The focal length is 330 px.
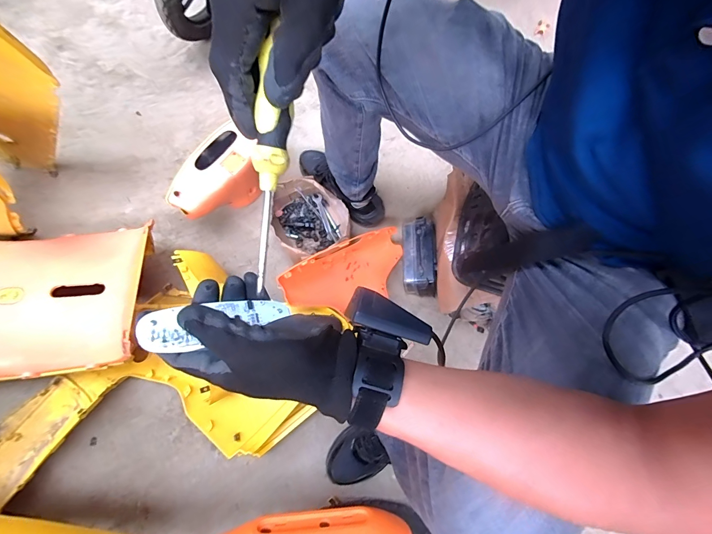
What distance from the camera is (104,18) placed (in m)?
1.076

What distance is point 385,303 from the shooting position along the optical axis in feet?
0.863

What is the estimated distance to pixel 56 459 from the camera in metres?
0.666

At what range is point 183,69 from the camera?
1.007 m

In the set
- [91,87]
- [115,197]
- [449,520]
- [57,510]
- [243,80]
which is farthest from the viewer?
[91,87]

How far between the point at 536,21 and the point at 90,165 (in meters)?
1.416

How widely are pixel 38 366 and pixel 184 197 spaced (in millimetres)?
418

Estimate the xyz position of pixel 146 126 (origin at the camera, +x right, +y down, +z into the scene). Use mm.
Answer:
(-604, -407, 939)

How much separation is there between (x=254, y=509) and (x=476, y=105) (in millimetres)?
815

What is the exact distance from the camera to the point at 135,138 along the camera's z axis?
92.7 centimetres

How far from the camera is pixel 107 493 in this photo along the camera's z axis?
665 millimetres

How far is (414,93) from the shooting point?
429mm

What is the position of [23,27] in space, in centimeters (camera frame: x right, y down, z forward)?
(-108.7, -78.4, 106.4)

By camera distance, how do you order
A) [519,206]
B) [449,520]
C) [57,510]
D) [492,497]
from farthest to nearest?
[57,510] > [519,206] > [449,520] > [492,497]

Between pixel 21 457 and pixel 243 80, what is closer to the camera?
pixel 243 80

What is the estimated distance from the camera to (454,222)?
0.668m

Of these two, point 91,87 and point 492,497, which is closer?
point 492,497

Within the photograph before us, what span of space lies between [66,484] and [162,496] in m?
0.188

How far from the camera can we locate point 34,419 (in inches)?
26.36

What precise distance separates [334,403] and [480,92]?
0.390 meters

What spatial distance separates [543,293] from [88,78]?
1.337 m

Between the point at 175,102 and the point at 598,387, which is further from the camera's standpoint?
the point at 175,102

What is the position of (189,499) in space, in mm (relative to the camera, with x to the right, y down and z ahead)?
(-339, 475, 666)
